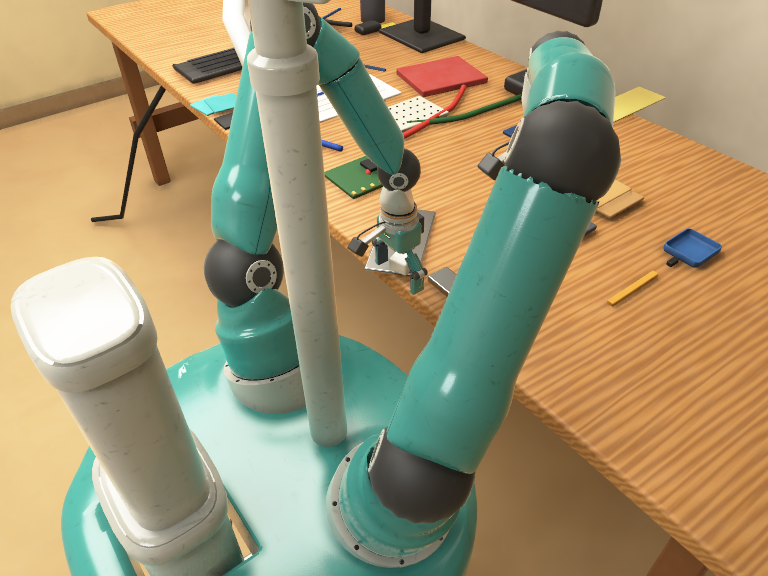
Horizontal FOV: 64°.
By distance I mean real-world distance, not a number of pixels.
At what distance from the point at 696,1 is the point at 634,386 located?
151.2 cm

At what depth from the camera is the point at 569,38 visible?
2.238 ft

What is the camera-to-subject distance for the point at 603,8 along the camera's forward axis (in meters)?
2.200

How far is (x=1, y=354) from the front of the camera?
82.55 inches

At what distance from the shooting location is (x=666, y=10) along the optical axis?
6.633 ft

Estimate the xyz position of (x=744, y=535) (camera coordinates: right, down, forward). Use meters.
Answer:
(0.482, 0.331, 0.828)

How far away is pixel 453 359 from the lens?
547 mm

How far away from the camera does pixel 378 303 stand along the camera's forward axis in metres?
2.257

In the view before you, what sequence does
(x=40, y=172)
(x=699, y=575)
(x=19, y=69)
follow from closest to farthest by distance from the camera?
(x=699, y=575), (x=40, y=172), (x=19, y=69)

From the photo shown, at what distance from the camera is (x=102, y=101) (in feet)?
11.443

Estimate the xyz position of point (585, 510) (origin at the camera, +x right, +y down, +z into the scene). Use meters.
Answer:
(0.540, 0.597, 1.660)

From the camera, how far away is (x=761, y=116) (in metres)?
1.921

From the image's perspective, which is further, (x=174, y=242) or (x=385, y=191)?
(x=174, y=242)

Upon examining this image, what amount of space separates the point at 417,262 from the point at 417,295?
9.9 centimetres

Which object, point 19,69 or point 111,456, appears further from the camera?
point 19,69

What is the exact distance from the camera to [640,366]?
3.426 feet

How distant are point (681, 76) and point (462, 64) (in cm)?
77.2

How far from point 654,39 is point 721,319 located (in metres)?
1.359

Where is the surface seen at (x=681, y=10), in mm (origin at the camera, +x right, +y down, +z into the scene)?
(953, -889, 1983)

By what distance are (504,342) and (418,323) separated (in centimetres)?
164.9

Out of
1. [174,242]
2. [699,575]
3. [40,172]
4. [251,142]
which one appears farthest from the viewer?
[40,172]

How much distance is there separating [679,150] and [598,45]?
0.906 m

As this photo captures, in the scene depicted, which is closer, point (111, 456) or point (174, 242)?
point (111, 456)
